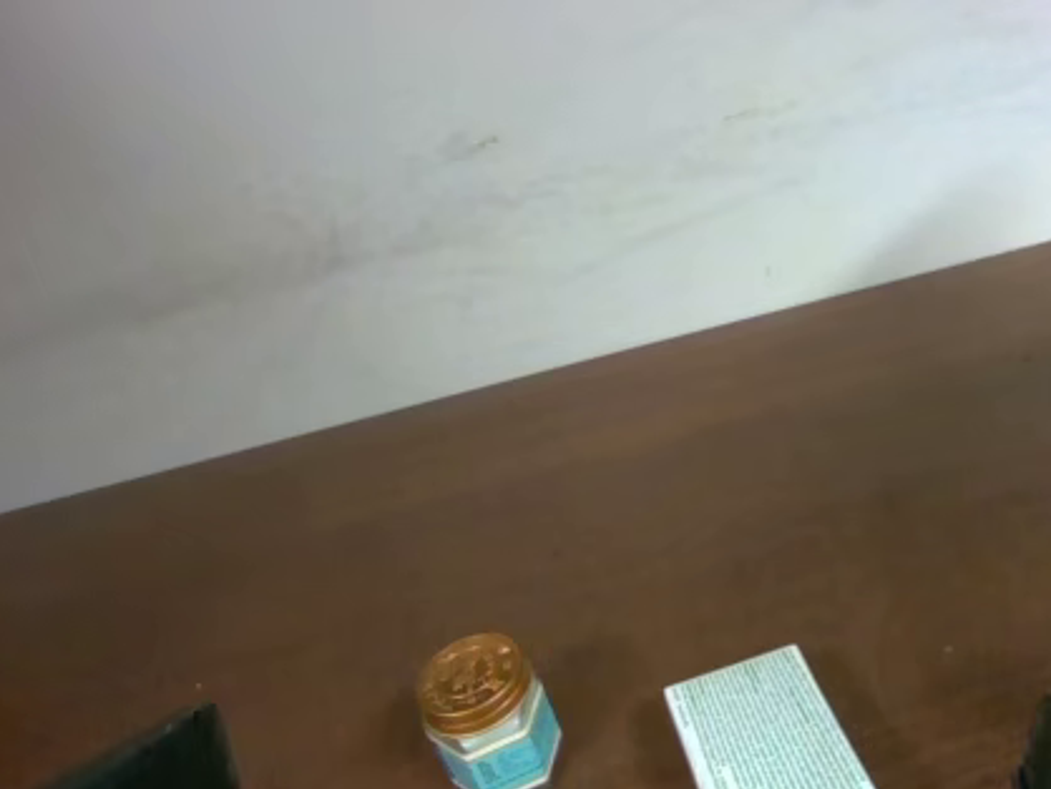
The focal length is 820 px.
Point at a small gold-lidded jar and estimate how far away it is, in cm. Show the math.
Location: (478, 692)
Opposite edges: (436, 744), (542, 692)
Span in the image = sqrt((542 - 436)^2 + (744 - 692)^2) = 118 px
Physical span ≈ 4.0 cm
Distance = focal length * physical span / span in the image = 820 * 4.0 / 118 = 27.8 cm
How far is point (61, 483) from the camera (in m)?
0.64
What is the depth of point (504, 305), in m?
0.60
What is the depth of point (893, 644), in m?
0.32
